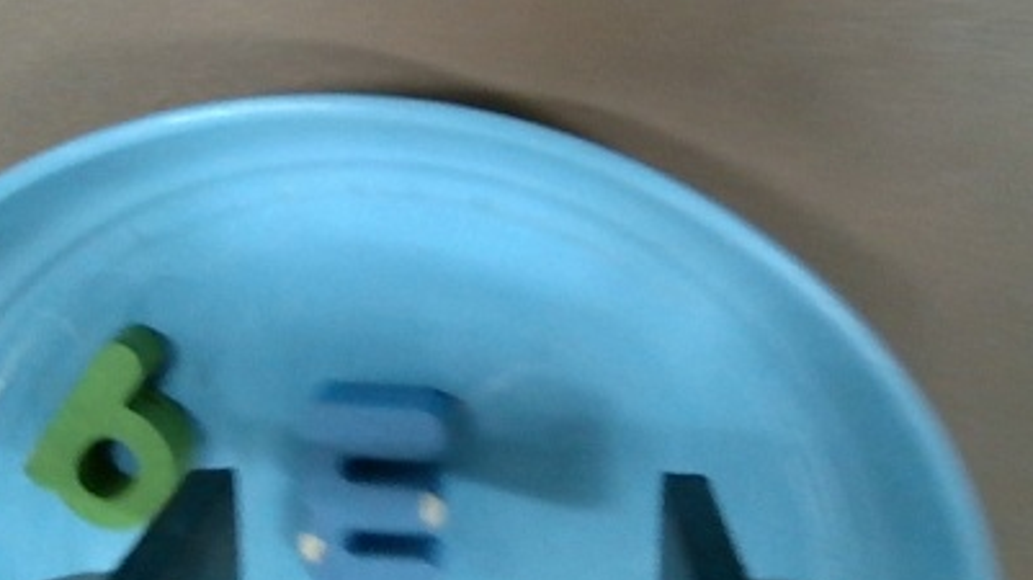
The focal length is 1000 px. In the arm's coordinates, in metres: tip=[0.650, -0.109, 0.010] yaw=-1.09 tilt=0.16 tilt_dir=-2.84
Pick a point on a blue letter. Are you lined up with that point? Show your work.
Blue letter: at (377, 488)
Spot straight below the gripper: (449, 523)
Gap right in the image ≈ -0.011 m
Gap up in the image ≈ 0.008 m
Image right, in the arm's axes = (cos(yaw), sin(yaw)) = (cos(-1.09), sin(-1.09)) = (0.462, -0.887)
Image up, in the arm's axes = (-sin(yaw), cos(yaw)) = (0.887, 0.462)
Move = gap right * image right + gap up * image up = -0.011 * (0.462, -0.887) + 0.008 * (0.887, 0.462) = (0.002, 0.013) m
Target = tip + move = (0.650, -0.109) + (0.002, 0.013) = (0.652, -0.096) m
Length of the move = sqrt(0.002^2 + 0.013^2) = 0.013 m
Lined up (within 0.02 m)? 0.013 < 0.02, so yes
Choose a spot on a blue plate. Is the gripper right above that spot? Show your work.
Blue plate: at (526, 241)
Spot straight below the gripper: (449, 523)
Gap right in the image ≈ 0.015 m
Gap up in the image ≈ 0.050 m
Image right, in the arm's axes = (cos(yaw), sin(yaw)) = (cos(-1.09), sin(-1.09)) = (0.462, -0.887)
Image up, in the arm's axes = (-sin(yaw), cos(yaw)) = (0.887, 0.462)
Move = gap right * image right + gap up * image up = 0.015 * (0.462, -0.887) + 0.050 * (0.887, 0.462) = (0.051, 0.010) m
Target = tip + move = (0.650, -0.109) + (0.051, 0.010) = (0.701, -0.099) m
Length of the move = sqrt(0.051^2 + 0.010^2) = 0.052 m
Lined up (within 0.02 m)? 0.052 >= 0.02, so no
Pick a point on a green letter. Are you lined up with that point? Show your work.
Green letter: at (109, 434)
Spot straight below the gripper: (449, 523)
Gap right in the image ≈ -0.056 m
Gap up in the image ≈ 0.018 m
Image right, in the arm's axes = (cos(yaw), sin(yaw)) = (cos(-1.09), sin(-1.09)) = (0.462, -0.887)
Image up, in the arm's axes = (-sin(yaw), cos(yaw)) = (0.887, 0.462)
Move = gap right * image right + gap up * image up = -0.056 * (0.462, -0.887) + 0.018 * (0.887, 0.462) = (-0.010, 0.058) m
Target = tip + move = (0.650, -0.109) + (-0.010, 0.058) = (0.640, -0.051) m
Length of the move = sqrt((-0.010)^2 + 0.058^2) = 0.059 m
Lined up (within 0.02 m)? 0.059 >= 0.02, so no
